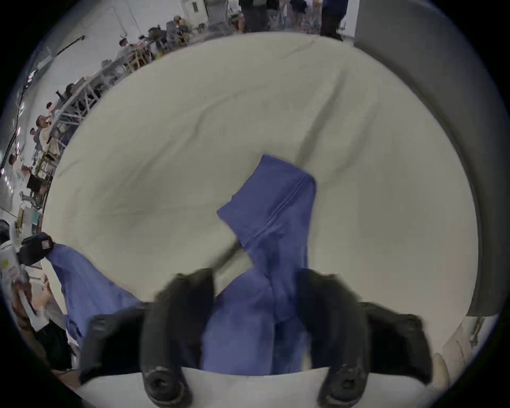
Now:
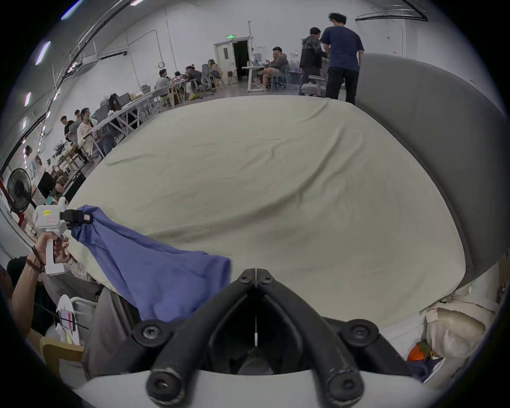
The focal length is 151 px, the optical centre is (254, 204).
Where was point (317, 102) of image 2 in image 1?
[301, 38]
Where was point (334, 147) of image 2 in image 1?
[330, 102]
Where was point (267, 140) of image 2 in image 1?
[197, 100]
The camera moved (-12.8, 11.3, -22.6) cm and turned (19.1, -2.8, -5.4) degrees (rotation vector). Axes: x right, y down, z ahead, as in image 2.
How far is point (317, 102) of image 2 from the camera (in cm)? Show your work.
Same point in image 1: (301, 38)
Lens distortion: too large to triangulate
Estimated depth ≈ 86.7 cm
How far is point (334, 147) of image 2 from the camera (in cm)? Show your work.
Same point in image 1: (330, 102)
Lens distortion: too large to triangulate
Estimated depth ≈ 46.7 cm
